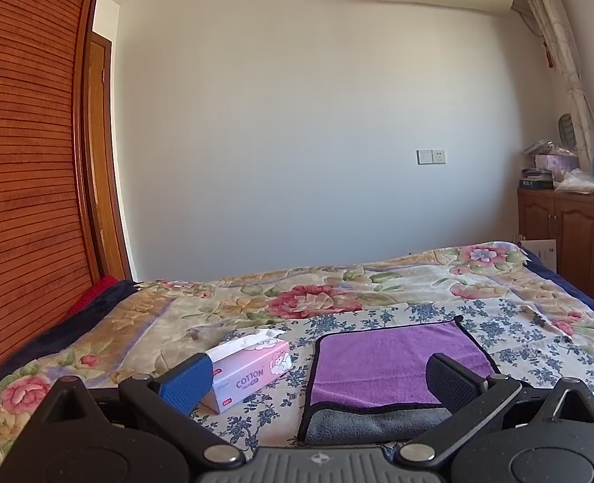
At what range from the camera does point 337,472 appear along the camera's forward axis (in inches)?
1.98

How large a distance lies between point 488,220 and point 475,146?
455 millimetres

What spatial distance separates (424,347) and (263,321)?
38.7 centimetres

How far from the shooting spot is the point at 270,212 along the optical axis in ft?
6.184

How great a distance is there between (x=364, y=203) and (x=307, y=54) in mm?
952

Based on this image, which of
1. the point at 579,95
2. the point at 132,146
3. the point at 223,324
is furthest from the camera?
the point at 132,146

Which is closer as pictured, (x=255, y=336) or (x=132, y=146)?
(x=255, y=336)

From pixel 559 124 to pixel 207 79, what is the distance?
2.250 m

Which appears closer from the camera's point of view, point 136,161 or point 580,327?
point 580,327

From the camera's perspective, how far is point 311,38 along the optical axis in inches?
66.92

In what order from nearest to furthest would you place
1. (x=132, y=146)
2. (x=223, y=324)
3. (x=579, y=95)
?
(x=223, y=324) → (x=579, y=95) → (x=132, y=146)

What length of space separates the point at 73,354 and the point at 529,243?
2011 millimetres

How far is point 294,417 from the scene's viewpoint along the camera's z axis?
38.8 centimetres

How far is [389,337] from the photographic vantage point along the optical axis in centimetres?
57.7

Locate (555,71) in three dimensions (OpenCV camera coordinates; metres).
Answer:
(1.630, -1.189, 1.463)

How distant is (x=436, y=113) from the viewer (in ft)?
5.621

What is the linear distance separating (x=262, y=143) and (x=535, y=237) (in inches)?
65.54

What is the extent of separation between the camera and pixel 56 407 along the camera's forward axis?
0.068 metres

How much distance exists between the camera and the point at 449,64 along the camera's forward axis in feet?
5.415

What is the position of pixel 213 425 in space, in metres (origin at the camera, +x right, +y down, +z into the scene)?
(-0.115, 0.240, 0.382)

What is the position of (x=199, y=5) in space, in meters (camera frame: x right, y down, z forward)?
(-0.659, -1.558, 1.698)

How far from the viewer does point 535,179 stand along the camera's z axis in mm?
1543

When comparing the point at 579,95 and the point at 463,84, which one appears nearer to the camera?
the point at 579,95
